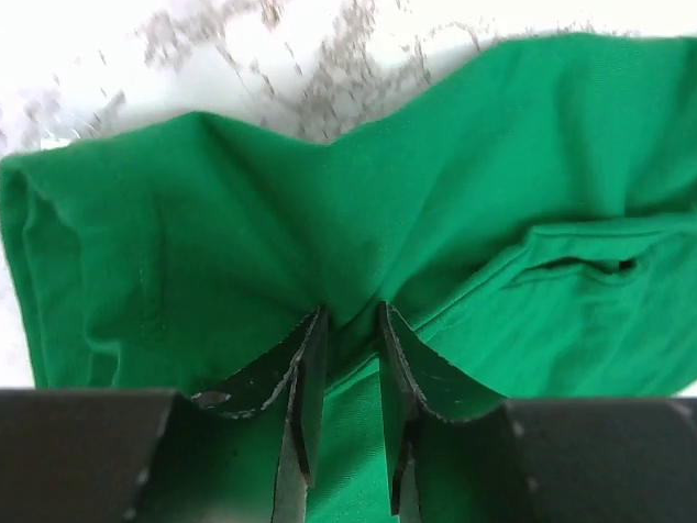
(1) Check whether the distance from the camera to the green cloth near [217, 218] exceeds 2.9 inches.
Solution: yes
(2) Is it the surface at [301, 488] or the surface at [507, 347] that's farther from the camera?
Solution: the surface at [507, 347]
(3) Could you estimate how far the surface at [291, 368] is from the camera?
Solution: around 4 inches
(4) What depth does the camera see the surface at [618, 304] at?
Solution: around 8 inches
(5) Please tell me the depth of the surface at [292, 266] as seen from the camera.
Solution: around 5 inches
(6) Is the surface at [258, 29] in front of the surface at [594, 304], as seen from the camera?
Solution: yes
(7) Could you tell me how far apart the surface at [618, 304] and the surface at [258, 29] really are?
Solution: around 7 inches
